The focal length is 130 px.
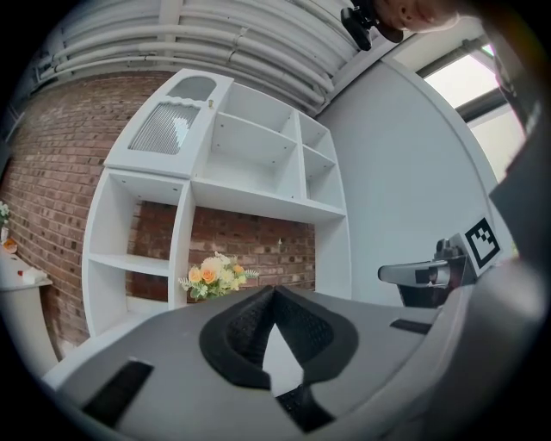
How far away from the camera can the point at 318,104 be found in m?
1.009

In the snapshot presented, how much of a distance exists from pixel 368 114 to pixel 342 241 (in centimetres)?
108.4

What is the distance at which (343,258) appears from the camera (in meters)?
0.572

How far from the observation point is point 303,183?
49.7cm

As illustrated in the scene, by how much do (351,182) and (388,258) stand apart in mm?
602

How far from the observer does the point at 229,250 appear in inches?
23.53

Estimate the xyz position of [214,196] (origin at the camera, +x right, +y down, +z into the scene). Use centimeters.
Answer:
(-20.1, -7.8, 41.5)

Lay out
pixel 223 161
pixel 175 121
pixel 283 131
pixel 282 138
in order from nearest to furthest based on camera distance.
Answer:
pixel 175 121 < pixel 282 138 < pixel 223 161 < pixel 283 131

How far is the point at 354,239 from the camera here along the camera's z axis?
2.708ft

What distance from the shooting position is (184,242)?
1.156 ft

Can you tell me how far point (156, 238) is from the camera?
17.73 inches

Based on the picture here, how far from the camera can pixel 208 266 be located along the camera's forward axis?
1.026ft

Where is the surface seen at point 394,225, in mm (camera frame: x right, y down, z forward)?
(707, 33, 600)

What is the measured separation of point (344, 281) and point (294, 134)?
0.758 meters

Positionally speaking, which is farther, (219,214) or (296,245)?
(296,245)

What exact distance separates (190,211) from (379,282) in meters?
1.033

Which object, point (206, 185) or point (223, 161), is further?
point (223, 161)
